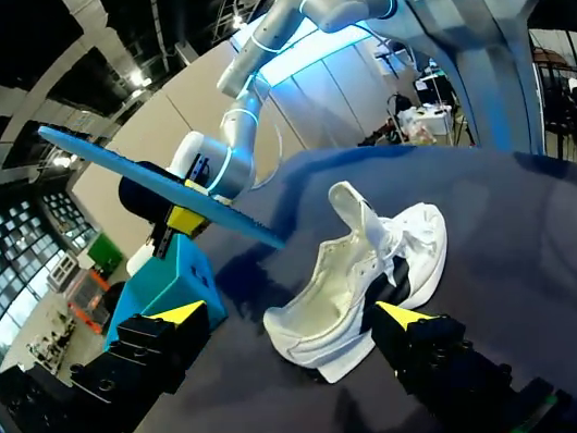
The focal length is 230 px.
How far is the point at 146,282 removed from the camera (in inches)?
26.70

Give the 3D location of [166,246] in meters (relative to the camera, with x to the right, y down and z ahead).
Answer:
(-0.147, 0.035, 0.247)

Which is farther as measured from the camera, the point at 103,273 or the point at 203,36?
the point at 103,273

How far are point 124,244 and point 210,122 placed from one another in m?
1.690

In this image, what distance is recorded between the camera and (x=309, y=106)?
7.406ft

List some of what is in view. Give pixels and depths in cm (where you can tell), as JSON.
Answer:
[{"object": "shoe", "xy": [365, 268], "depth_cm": 21.6}, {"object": "insole", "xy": [132, 175]}]

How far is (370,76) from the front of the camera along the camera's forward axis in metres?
2.377

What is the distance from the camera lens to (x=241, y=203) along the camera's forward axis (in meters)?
1.026

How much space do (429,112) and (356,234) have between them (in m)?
2.472

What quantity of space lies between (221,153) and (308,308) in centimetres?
31.9

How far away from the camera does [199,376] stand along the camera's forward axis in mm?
338

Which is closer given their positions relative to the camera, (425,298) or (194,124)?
(425,298)

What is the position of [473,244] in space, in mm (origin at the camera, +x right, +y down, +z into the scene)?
(266, 39, 252)

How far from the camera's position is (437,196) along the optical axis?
0.368 metres

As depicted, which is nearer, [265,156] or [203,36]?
[265,156]

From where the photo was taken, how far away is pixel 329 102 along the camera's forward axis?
2331mm

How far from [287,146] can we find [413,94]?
70.17 inches

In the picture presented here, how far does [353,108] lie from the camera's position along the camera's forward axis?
2.443m
